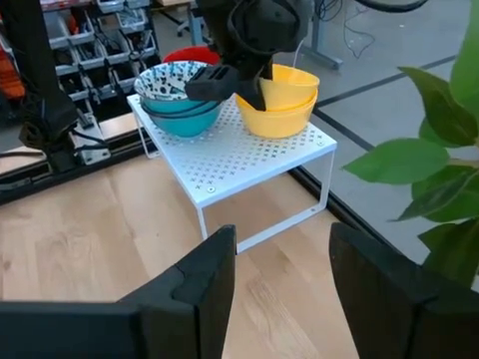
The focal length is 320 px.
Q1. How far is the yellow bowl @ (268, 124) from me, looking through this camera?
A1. about 42.8 centimetres

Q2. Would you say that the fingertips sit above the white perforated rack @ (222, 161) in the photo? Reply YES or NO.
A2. NO

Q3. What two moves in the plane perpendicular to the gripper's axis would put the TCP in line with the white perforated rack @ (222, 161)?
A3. left 4.8 centimetres, down 7.1 centimetres

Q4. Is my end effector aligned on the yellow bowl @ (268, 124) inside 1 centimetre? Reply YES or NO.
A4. NO

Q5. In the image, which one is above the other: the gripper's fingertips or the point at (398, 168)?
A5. the point at (398, 168)

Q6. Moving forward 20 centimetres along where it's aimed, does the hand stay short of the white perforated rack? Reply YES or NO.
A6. YES

